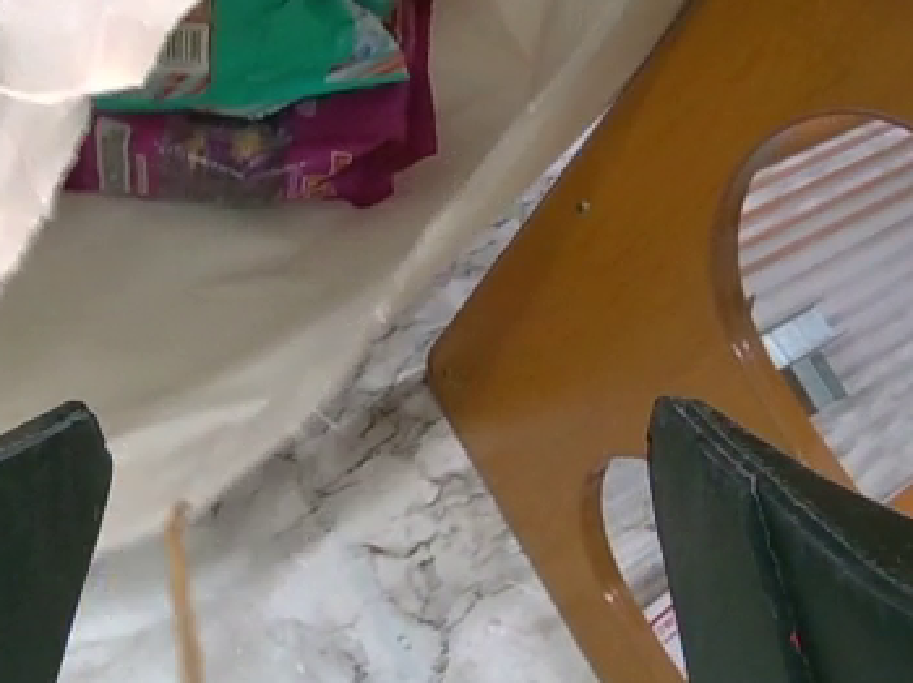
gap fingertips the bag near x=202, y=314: 27.1 cm
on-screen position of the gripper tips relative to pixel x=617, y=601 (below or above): above
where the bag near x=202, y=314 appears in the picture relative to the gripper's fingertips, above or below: above
